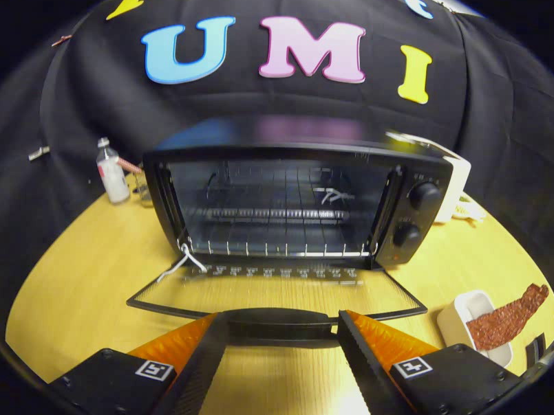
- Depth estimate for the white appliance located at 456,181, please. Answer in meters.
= 0.326
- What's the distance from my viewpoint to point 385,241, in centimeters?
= 25.4
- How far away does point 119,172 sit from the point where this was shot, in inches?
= 17.2
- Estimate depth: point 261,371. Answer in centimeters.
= 17.2
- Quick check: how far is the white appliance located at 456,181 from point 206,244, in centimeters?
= 45.7
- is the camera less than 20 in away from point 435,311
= Yes
